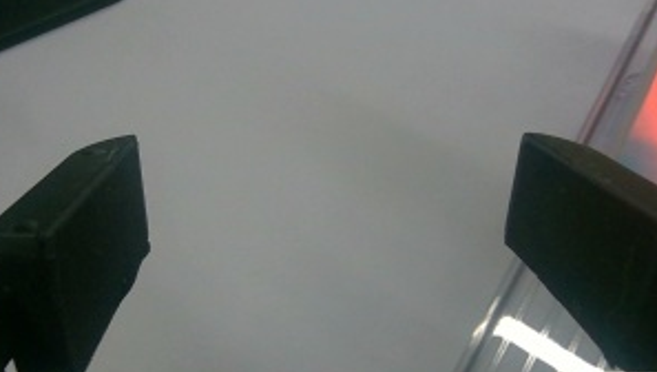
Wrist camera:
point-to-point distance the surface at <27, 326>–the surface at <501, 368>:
16.3cm
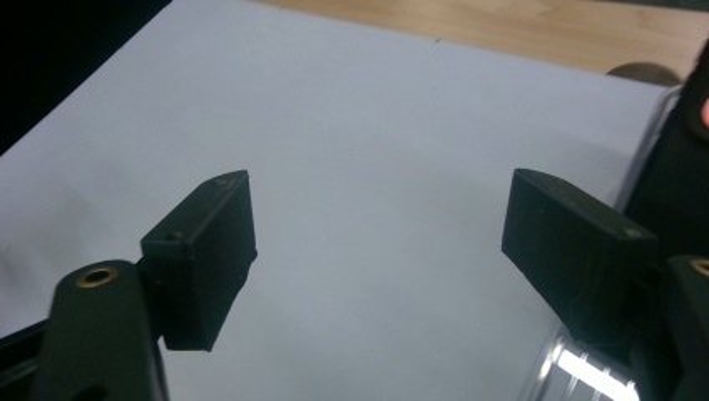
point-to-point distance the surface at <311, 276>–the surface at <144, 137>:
25.4cm
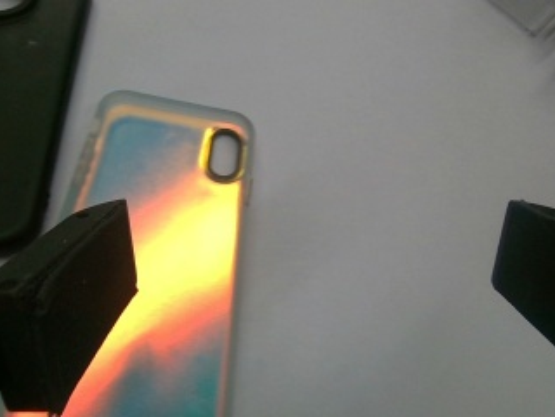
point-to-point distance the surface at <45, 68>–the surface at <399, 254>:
19.1cm
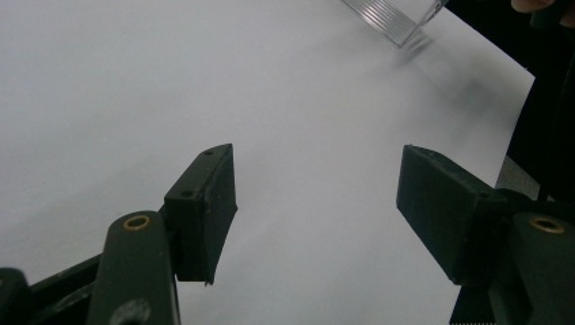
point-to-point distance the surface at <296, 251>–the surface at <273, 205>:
3.2cm
